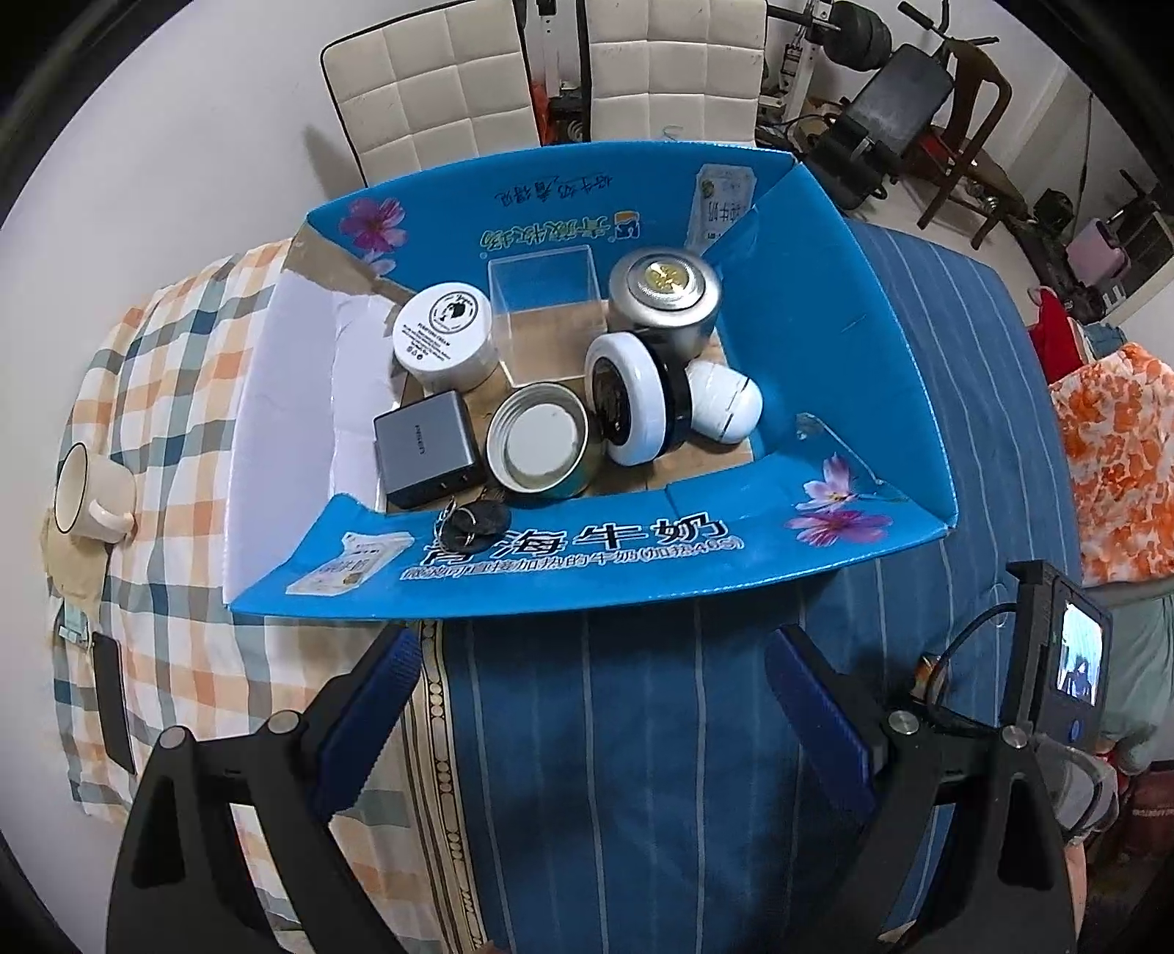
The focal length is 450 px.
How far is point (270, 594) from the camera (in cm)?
16.3
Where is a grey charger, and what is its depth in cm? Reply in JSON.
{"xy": [426, 448], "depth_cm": 24.4}
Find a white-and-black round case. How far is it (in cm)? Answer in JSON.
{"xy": [635, 401], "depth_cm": 21.3}
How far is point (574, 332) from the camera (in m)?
0.294
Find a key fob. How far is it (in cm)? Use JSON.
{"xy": [478, 522], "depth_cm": 20.6}
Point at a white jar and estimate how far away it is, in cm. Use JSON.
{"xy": [441, 335], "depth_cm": 25.3}
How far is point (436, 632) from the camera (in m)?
0.250
